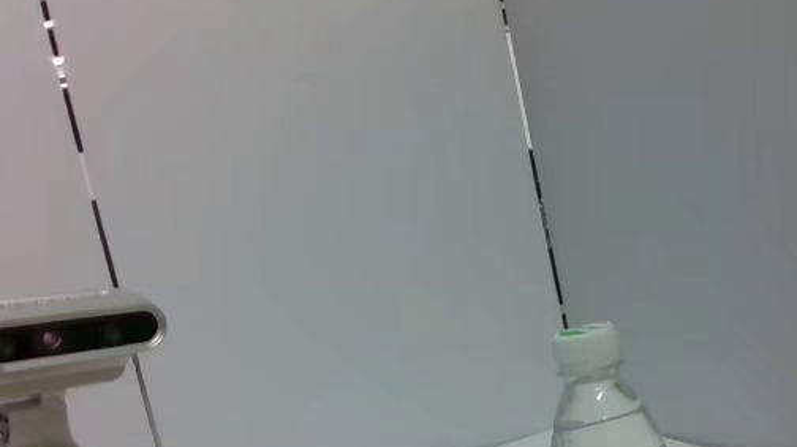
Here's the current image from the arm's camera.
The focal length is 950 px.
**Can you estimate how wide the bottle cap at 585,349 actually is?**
3.1cm

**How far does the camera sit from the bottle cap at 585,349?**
44.9cm

